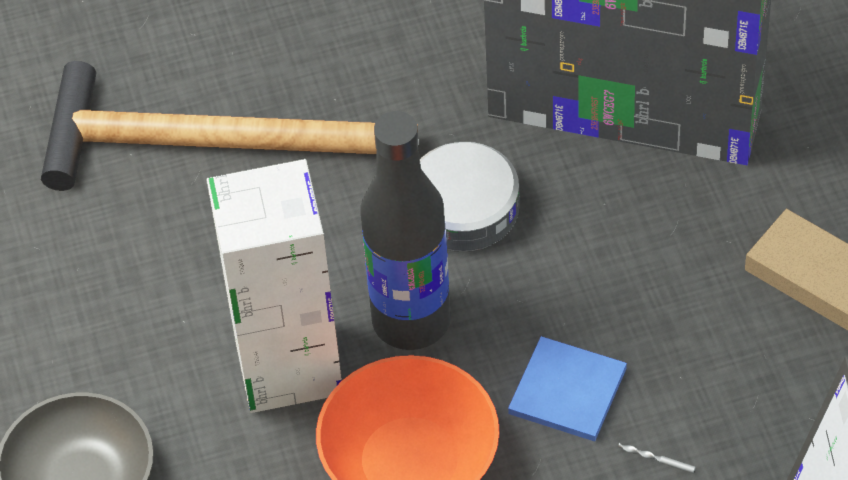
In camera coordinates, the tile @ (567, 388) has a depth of 2.05 m.
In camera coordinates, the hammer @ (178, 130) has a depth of 2.18 m.
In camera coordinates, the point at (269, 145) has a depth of 2.18 m.
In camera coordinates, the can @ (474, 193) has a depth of 2.12 m.
